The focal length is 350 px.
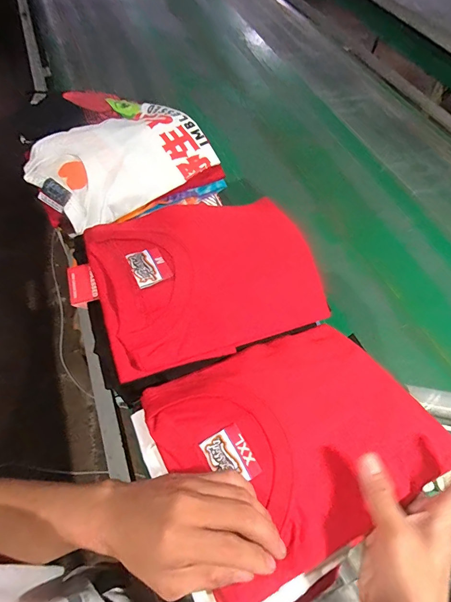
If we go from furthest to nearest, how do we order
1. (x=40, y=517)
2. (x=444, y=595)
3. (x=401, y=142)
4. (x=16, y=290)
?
(x=16, y=290) → (x=401, y=142) → (x=40, y=517) → (x=444, y=595)

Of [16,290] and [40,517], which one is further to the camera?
[16,290]

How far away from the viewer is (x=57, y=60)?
1295 mm

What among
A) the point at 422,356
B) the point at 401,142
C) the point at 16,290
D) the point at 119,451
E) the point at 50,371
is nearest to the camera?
the point at 119,451

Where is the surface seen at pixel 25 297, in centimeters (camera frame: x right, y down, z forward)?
(-97.2, -1.9, 169.3)

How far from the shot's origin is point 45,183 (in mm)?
539

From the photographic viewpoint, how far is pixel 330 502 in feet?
1.02

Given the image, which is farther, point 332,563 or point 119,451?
point 119,451

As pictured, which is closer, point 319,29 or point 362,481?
point 362,481

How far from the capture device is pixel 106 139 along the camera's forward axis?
572mm

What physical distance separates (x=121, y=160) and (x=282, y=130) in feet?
2.26

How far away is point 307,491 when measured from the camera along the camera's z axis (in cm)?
31.2

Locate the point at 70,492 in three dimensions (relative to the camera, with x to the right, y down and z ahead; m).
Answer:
(-0.143, 0.176, 0.326)

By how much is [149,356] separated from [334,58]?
1693 millimetres

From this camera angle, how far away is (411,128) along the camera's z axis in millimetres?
1171

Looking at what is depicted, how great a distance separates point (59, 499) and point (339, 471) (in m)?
0.26

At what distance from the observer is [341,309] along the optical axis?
30.44 inches

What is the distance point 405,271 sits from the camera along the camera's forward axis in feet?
2.71

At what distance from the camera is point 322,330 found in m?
0.47

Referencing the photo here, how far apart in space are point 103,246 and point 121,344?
4.98 inches

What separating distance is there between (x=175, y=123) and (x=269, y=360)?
44.6cm

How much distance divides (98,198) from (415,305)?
2.257 ft

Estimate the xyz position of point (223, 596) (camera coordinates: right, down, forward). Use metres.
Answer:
(-0.001, 0.237, 0.284)
